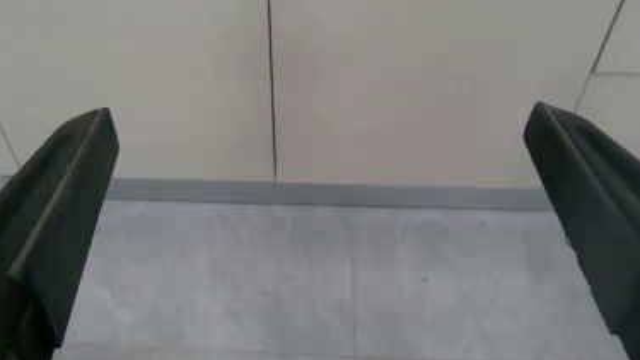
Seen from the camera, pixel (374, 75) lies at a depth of 75 cm.
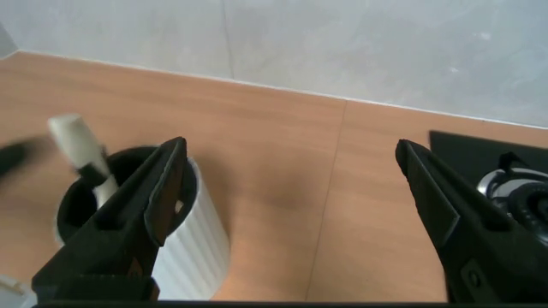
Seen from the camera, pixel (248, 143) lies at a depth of 66 cm.
